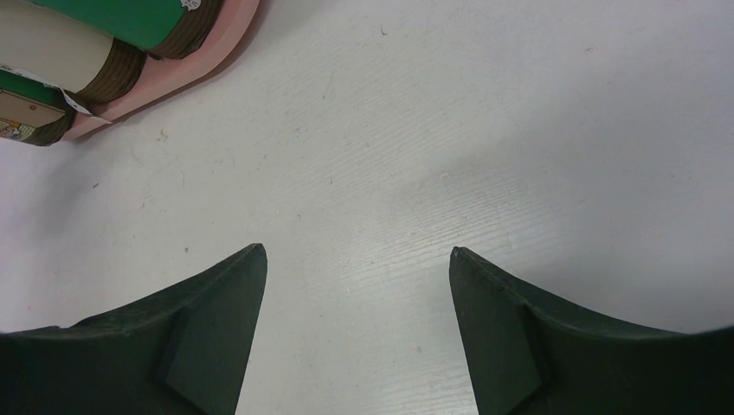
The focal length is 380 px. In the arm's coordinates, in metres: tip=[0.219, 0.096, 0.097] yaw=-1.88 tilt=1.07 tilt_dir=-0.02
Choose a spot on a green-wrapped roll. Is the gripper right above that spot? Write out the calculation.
Green-wrapped roll: pixel (36, 114)
Going straight down, the gripper lands at: (432, 253)
Error right in the image ≈ -0.417 m
Error up in the image ≈ 0.148 m
Image right, in the arm's axes = (cos(yaw), sin(yaw)) = (cos(-1.88), sin(-1.88)) = (-0.304, -0.953)
Image up, in the arm's axes = (-sin(yaw), cos(yaw)) = (0.953, -0.304)
Move = error right · image right + error up · image up = -0.417 · (-0.304, -0.953) + 0.148 · (0.953, -0.304) = (0.268, 0.352) m
Goal = tip + move = (0.219, 0.096) + (0.268, 0.352) = (0.487, 0.448) m
Length of the move = √(0.268² + 0.352²) = 0.442 m
Lined up (within 0.02 m)? 0.442 ≥ 0.02, so no
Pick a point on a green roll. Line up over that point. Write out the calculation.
Green roll: pixel (164, 26)
Going straight down, the gripper lands at: (432, 253)
Error right in the image ≈ -0.202 m
Error up in the image ≈ 0.183 m
Image right, in the arm's axes = (cos(yaw), sin(yaw)) = (cos(-1.88), sin(-1.88)) = (-0.304, -0.953)
Image up, in the arm's axes = (-sin(yaw), cos(yaw)) = (0.953, -0.304)
Move = error right · image right + error up · image up = -0.202 · (-0.304, -0.953) + 0.183 · (0.953, -0.304) = (0.236, 0.137) m
Goal = tip + move = (0.219, 0.096) + (0.236, 0.137) = (0.455, 0.233) m
Length of the move = √(0.236² + 0.137²) = 0.273 m
Already lined up (within 0.02 m)? 0.273 ≥ 0.02, so no
